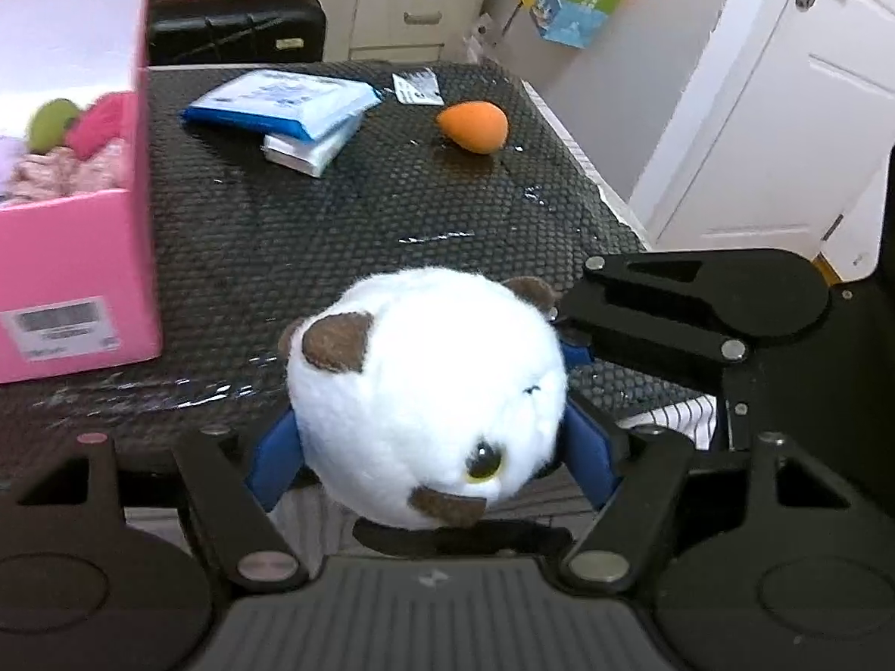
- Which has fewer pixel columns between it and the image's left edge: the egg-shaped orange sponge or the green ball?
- the green ball
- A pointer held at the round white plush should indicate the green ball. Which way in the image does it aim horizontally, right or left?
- left
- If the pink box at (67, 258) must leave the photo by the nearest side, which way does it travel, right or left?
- left
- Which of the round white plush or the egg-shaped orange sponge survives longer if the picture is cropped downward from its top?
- the round white plush
